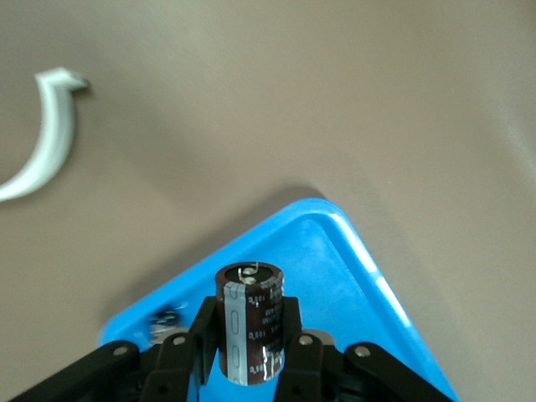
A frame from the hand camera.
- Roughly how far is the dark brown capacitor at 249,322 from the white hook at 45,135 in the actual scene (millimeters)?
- Around 252 mm.
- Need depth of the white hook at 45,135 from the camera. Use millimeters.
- Around 269 mm.
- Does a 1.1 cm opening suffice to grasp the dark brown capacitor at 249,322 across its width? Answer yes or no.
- No.
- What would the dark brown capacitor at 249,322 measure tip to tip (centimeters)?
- Around 5.0 cm.
